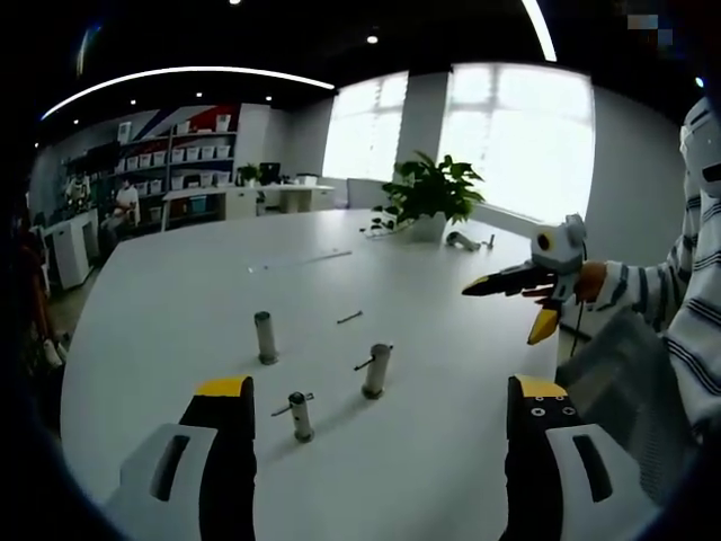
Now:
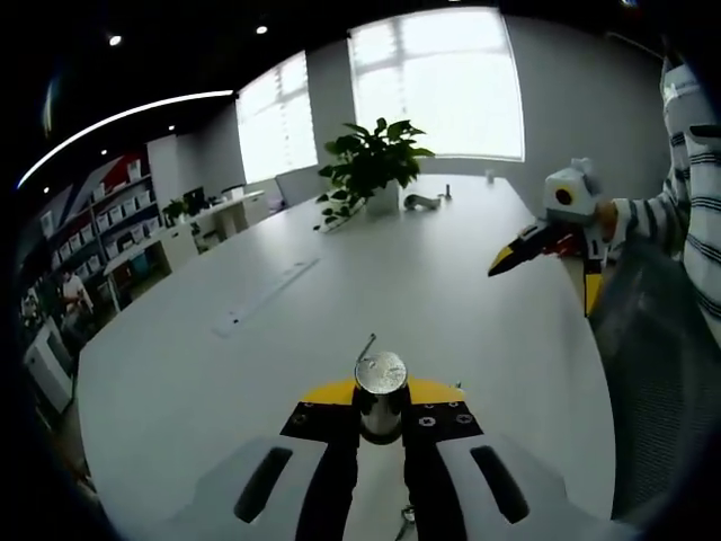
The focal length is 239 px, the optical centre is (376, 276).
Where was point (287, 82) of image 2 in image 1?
[386, 96]
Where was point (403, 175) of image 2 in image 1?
[452, 211]
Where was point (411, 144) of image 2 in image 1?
[468, 187]
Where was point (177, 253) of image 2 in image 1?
[236, 209]
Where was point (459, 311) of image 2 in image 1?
[438, 323]
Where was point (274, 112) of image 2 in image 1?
[367, 119]
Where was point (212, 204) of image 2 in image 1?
[283, 182]
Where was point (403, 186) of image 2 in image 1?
[451, 222]
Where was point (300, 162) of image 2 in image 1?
[376, 174]
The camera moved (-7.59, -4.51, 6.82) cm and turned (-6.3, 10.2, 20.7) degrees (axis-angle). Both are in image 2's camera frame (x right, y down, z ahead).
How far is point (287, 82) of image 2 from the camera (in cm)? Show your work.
In image 1: (386, 96)
Lens distortion: too large to triangulate
Depth ≈ 233.9 cm
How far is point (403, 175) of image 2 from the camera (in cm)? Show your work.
In image 1: (452, 211)
Lens distortion: too large to triangulate
Depth ≈ 75.4 cm
